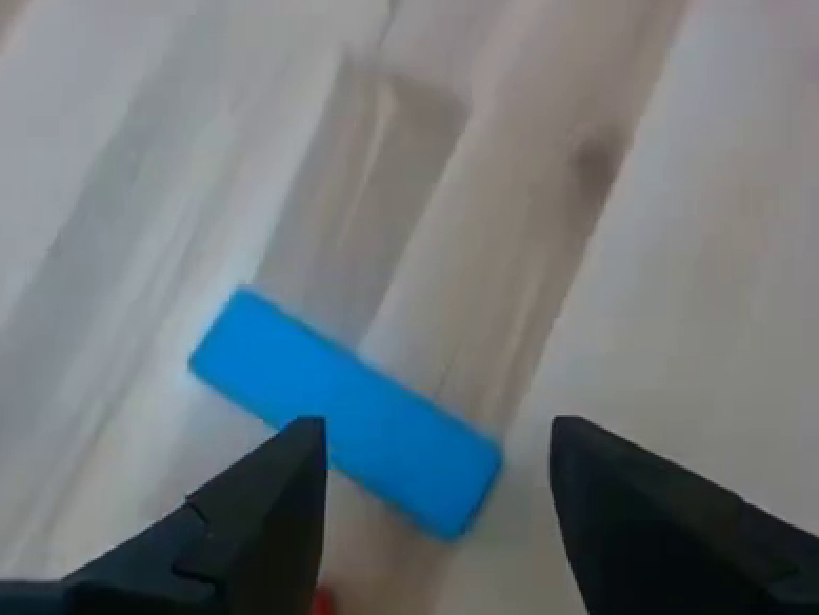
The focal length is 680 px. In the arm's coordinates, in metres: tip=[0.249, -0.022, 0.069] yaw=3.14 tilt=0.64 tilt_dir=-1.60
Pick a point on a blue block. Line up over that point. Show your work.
Blue block: at (346, 411)
Where the gripper would land: (412, 476)
Gap right in the image: about -0.015 m
Gap up in the image: about 0.014 m
Image right, in the arm's axes = (cos(yaw), sin(yaw)) = (cos(3.14), sin(3.14)) = (-1.000, 0.002)
Image up, in the arm's axes = (-sin(yaw), cos(yaw)) = (-0.002, -1.000)
Move = gap right * image right + gap up * image up = -0.015 * (-1.000, 0.002) + 0.014 * (-0.002, -1.000) = (0.015, -0.014) m
Goal = tip + move = (0.249, -0.022) + (0.015, -0.014) = (0.264, -0.036) m
Distance to move = sqrt(0.015^2 + (-0.014)^2) = 0.021 m
Lined up already (within 0.02 m)? 0.021 >= 0.02, so no
